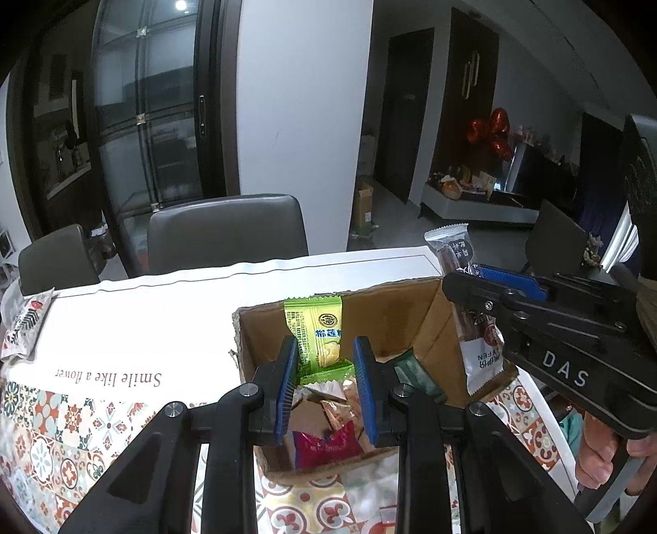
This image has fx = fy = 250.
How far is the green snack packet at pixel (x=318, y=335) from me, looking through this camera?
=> 12.3 cm.
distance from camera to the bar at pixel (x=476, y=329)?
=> 12.6 cm.
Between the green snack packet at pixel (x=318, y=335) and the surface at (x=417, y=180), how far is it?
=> 270.1 cm.
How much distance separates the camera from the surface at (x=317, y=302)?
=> 12.9 cm.
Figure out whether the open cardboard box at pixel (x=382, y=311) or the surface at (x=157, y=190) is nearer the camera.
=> The open cardboard box at pixel (x=382, y=311).
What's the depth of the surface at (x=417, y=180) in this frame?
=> 240.3 cm.
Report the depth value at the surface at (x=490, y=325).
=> 12.2 cm.
